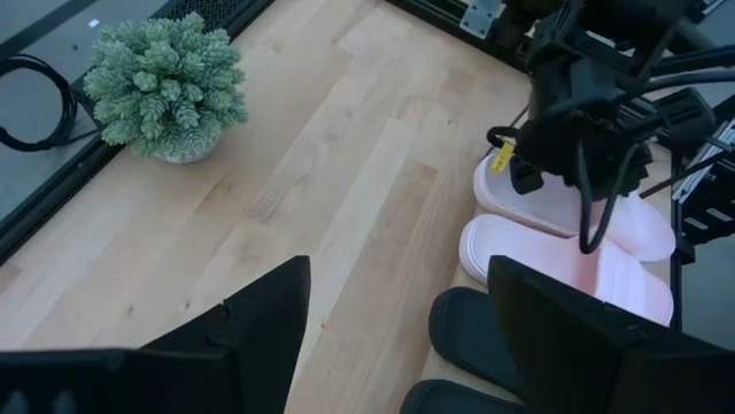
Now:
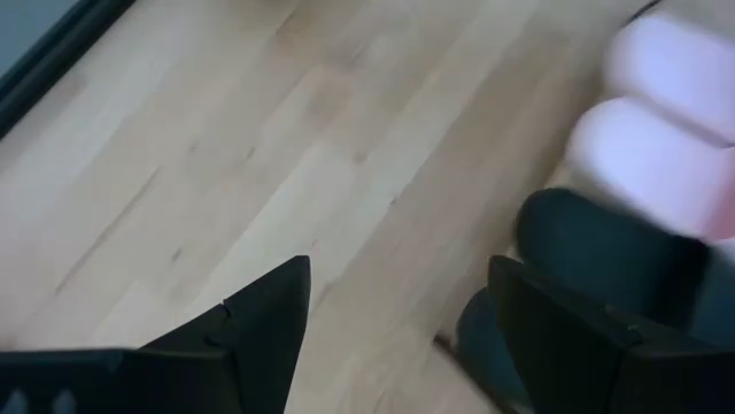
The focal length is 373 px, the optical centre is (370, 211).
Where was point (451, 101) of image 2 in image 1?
[358, 233]
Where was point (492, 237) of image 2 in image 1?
[414, 340]
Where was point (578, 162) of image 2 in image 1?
[461, 265]
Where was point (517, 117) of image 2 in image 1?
[412, 236]
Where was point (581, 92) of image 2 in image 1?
[457, 209]
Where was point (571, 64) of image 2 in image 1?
[444, 190]
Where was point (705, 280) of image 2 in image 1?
hidden
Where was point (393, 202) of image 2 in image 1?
[322, 327]
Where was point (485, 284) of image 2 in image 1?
[417, 385]
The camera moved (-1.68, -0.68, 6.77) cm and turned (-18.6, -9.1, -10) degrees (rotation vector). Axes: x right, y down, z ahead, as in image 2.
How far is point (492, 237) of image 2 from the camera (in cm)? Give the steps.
Match in image 1: (414, 340)
Lens distortion: small
Corrected for the turn = (414, 340) rotated by (18.6, 9.1, 10) degrees = (459, 227)
Shift in x = 459 - 492 = -33 px
Pixels from centre = 459 - 370 = 89 px
Depth = (focal length × move right - pixels from centre × move ahead) / shift = (373 × (-1.68) - 89 × 6.77) / (-33) = (-626.64 - 602.53) / (-33) = -1229.17 / (-33) = 37.2 cm
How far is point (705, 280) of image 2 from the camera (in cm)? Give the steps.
Match in image 1: hidden, so can't triangulate
Depth ≈ 27.6 cm
